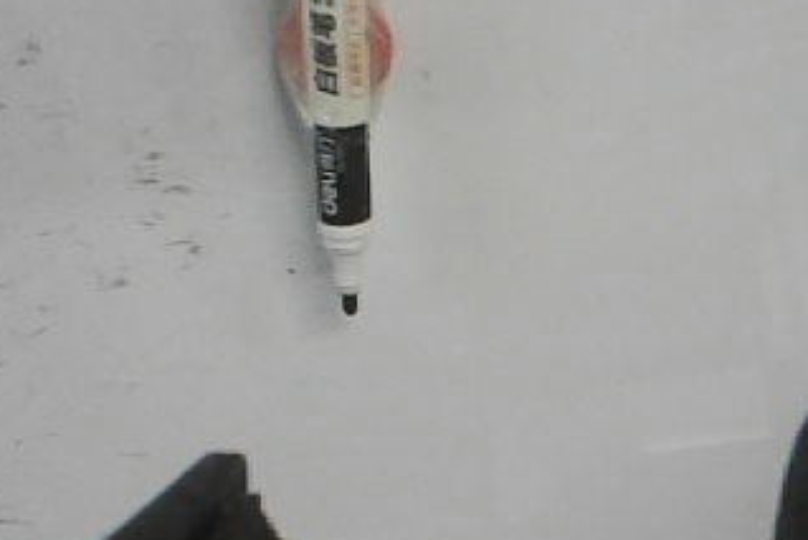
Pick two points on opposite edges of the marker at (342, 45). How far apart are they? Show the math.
Real size ≈ 2.8 cm
Edges: (279, 47), (390, 44)
Size in pixels = √((390 - 279)² + (47 - 44)²) = 111 px
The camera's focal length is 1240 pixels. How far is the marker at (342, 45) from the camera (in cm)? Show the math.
Depth = focal length · real size / size in pixels = 1240 · 2.8 / 111 = 31.3 cm
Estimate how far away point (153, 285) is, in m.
0.354
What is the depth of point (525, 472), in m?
0.398
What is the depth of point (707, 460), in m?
0.407
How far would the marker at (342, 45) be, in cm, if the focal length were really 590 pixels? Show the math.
Depth = focal length · real size / size in pixels = 590 · 2.8 / 111 = 14.9 cm
